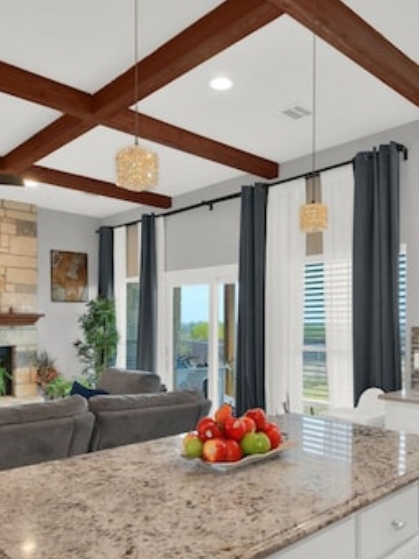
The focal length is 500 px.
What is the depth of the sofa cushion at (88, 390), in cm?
436.3
